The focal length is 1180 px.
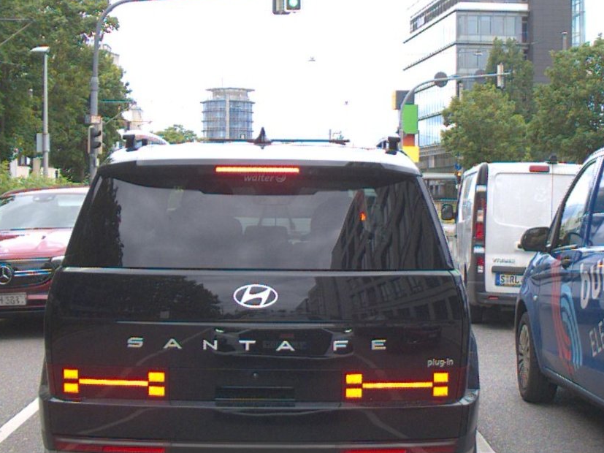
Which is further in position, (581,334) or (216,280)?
(581,334)

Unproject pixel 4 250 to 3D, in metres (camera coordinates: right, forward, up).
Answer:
(-3.38, 13.43, -0.27)

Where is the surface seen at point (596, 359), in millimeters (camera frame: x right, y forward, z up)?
(1807, 7270, -781)

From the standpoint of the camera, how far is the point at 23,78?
157ft

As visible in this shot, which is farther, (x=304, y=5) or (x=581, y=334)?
(x=304, y=5)

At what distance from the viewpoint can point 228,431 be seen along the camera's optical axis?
4.31 meters

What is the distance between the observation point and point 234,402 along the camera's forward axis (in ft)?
14.4

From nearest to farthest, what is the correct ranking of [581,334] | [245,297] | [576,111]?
[245,297]
[581,334]
[576,111]

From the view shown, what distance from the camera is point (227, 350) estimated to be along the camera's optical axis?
4339mm

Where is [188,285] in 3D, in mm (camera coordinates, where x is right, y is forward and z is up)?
(-414, 4319, -203)

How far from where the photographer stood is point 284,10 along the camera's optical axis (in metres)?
27.6

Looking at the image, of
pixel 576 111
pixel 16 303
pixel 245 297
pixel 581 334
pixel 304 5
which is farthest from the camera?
pixel 576 111

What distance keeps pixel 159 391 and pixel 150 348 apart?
0.52ft

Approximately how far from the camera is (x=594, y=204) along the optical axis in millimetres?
7625

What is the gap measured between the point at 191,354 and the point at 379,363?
0.70 meters

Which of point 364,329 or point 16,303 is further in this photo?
point 16,303

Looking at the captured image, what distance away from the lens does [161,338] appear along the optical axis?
4.36m

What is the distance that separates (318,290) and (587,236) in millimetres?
3720

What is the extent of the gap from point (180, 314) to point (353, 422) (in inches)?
29.9

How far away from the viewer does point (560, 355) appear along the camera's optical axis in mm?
8265

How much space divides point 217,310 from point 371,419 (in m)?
0.70

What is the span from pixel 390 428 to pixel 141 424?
3.00ft

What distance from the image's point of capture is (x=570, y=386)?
8367 mm
